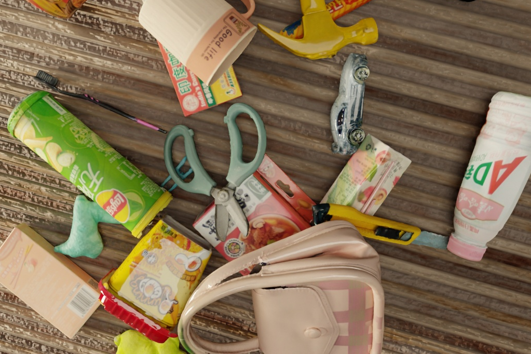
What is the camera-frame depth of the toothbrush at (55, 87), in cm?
62.0
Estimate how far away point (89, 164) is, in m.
0.568
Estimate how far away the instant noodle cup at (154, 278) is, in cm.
60.4
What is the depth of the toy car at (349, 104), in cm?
56.6
